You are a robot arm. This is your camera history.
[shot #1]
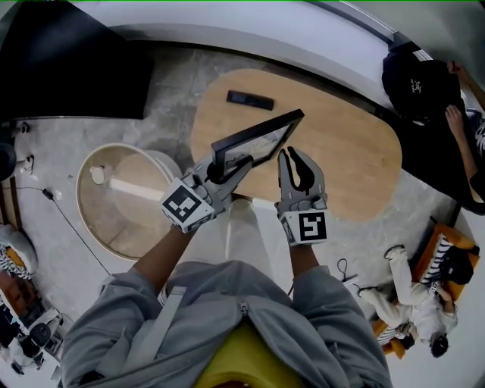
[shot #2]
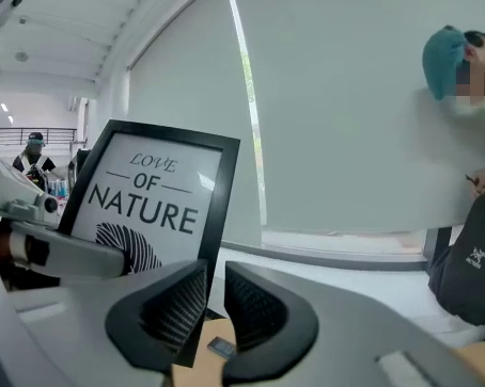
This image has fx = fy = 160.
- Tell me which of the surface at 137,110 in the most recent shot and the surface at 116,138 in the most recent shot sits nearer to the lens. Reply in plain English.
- The surface at 116,138 in the most recent shot is closer.
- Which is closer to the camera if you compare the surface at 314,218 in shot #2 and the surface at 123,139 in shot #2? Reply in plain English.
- Pretty sure it's the surface at 123,139 in shot #2.
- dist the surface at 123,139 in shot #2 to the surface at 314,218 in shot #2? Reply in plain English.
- 28.3 inches
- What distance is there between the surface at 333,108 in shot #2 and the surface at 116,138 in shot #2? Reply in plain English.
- Somewhere around 28.7 inches.
